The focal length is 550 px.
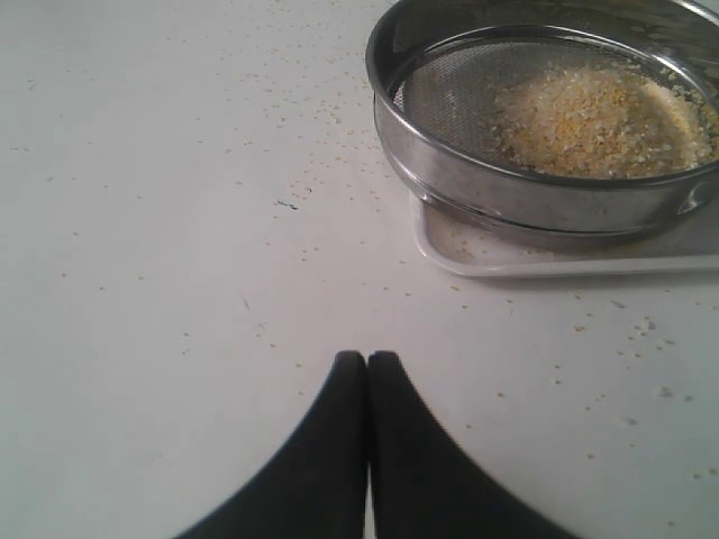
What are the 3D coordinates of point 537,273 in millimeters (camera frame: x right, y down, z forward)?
(85, 14, 262)

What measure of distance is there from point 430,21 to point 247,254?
19.5 cm

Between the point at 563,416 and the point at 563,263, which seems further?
the point at 563,263

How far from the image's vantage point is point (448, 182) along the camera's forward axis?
10.46 inches

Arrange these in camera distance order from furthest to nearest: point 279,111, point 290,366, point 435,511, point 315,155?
point 279,111
point 315,155
point 290,366
point 435,511

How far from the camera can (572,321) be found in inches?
9.91

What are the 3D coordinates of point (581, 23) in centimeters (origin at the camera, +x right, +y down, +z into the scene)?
(14.9, -14.8, 37.3)

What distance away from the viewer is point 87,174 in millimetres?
354

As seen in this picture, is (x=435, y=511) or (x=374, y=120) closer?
(x=435, y=511)

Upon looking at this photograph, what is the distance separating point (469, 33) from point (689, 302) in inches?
8.89

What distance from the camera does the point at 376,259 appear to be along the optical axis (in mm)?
286

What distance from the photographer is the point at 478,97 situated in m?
0.353

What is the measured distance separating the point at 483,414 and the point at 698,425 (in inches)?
3.19

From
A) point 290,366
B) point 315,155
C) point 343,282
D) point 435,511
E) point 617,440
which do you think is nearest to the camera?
point 435,511

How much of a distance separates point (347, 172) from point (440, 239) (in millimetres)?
78

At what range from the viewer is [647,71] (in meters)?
0.355

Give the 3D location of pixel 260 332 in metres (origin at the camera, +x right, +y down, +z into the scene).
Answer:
(-0.046, 0.042, 0.262)

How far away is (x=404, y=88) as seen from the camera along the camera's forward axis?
35.7 centimetres

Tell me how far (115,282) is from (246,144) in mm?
122

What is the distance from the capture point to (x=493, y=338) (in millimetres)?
249

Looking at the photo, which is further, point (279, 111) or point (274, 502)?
point (279, 111)

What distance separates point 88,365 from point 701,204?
29.6 centimetres

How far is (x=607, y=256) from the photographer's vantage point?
27.2 centimetres
